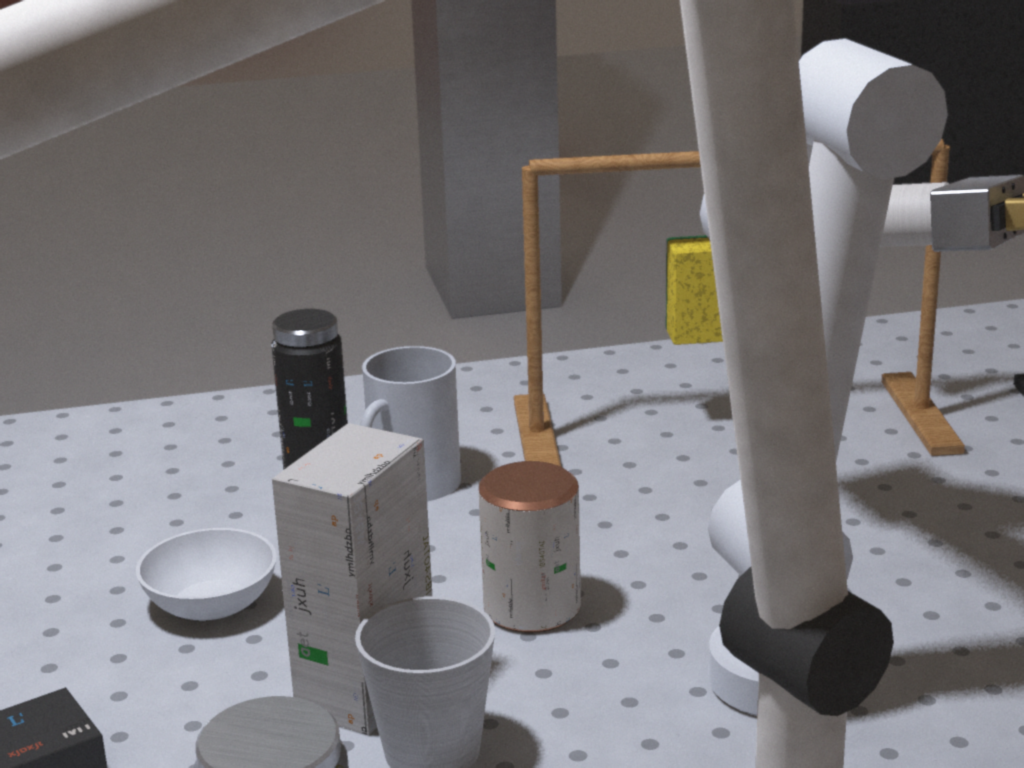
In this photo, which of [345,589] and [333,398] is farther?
[333,398]

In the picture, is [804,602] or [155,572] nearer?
[804,602]

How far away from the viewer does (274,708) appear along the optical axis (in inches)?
38.88

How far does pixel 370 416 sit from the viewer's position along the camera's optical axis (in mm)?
1406

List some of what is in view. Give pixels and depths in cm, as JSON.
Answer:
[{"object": "mug", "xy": [417, 407], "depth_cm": 142.2}, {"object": "jar", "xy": [308, 380], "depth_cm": 144.1}]

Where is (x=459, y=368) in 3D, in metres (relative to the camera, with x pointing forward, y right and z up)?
(1.716, -0.053, 0.016)

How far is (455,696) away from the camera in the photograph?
1.075 meters

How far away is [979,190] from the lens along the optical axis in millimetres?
1156

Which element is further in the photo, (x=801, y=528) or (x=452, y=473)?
(x=452, y=473)

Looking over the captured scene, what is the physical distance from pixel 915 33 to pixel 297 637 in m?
3.386

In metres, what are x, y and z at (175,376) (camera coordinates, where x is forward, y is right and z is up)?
(3.417, -0.676, 0.015)

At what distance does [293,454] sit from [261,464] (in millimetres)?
69

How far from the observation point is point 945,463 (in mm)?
1495

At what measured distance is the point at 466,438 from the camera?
1569 mm

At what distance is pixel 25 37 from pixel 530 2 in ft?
9.391

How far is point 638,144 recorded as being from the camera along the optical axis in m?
4.806

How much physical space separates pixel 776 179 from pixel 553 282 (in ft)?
9.434

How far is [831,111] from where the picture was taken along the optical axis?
101.6 centimetres
